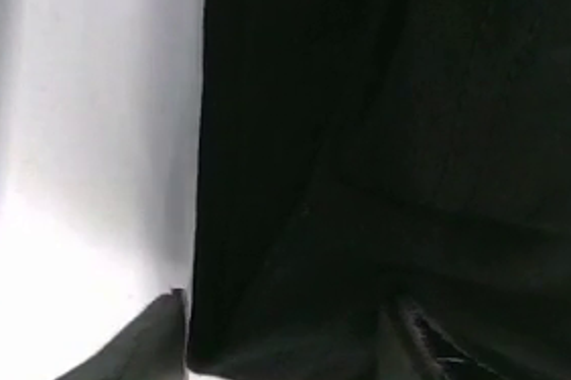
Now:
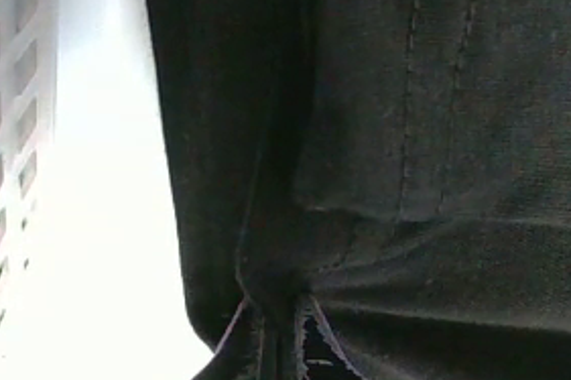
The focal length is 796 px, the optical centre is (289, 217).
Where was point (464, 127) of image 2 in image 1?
moved
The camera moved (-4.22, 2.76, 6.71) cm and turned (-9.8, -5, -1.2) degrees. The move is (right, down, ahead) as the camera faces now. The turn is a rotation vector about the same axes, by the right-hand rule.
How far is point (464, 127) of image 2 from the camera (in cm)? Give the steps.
In image 1: it moved, so can't triangulate
Depth ≈ 11.0 cm
